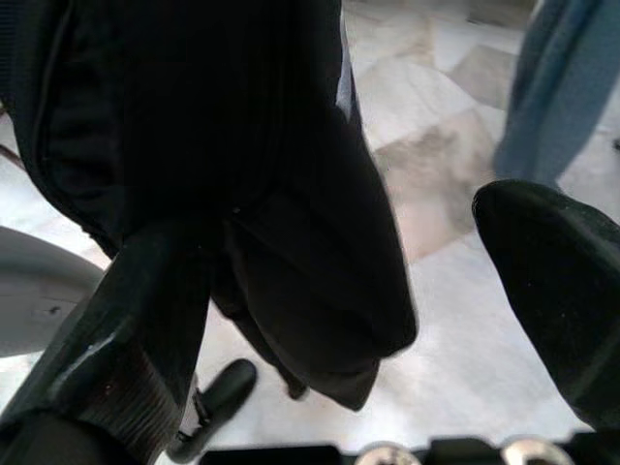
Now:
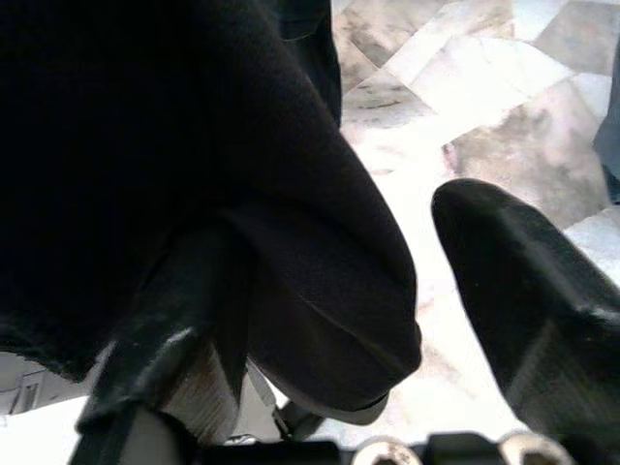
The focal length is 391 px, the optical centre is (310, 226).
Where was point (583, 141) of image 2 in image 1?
[483, 162]
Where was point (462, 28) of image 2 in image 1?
[391, 52]
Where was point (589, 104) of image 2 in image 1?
[488, 131]
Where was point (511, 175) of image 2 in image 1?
[425, 186]
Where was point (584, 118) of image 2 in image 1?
[484, 143]
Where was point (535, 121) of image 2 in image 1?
[446, 141]
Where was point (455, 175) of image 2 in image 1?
hidden
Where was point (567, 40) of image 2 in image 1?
[474, 76]
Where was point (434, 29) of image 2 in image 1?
[367, 48]
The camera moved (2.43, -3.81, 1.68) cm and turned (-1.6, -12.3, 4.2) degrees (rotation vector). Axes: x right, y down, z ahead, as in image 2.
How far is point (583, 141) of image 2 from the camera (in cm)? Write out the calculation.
Match in image 1: (483, 162)
Lens distortion: small
Without the rotation = (483, 162) rotated by (1.6, 12.3, -4.2) degrees = (591, 124)
Disparity in y = 124 - 141 = -17 px
Pixels from centre = 124 - 226 = -102 px
Depth = (focal length * move down - pixels from centre * move ahead) / disparity = (391 * (-3.81) - (-102) * 1.68) / (-17) = (-1489.71 - (-171.36)) / (-17) = -1318.35 / (-17) = 77.5 cm
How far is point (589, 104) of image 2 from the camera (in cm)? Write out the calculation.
Match in image 1: (488, 131)
Lens distortion: small
Without the rotation = (488, 131) rotated by (1.6, 12.3, -4.2) degrees = (595, 88)
Disparity in y = 88 - 104 = -16 px
Pixels from centre = 88 - 226 = -138 px
Depth = (focal length * move down - pixels from centre * move ahead) / disparity = (391 * (-3.81) - (-138) * 1.68) / (-16) = (-1489.71 - (-231.84)) / (-16) = -1257.87 / (-16) = 78.6 cm
